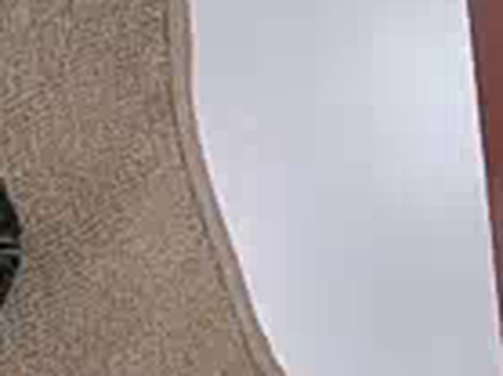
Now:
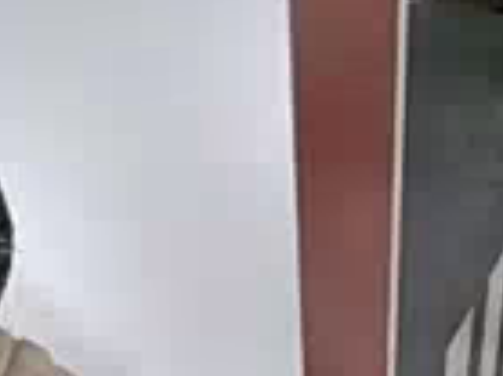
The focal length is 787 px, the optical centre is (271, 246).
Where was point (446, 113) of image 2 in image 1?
out of view
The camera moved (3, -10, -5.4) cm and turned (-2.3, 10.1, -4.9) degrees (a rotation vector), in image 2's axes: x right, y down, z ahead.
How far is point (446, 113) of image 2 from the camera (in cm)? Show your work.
Match in image 1: out of view, so can't triangulate
Depth by eye ≈ 383.2 cm
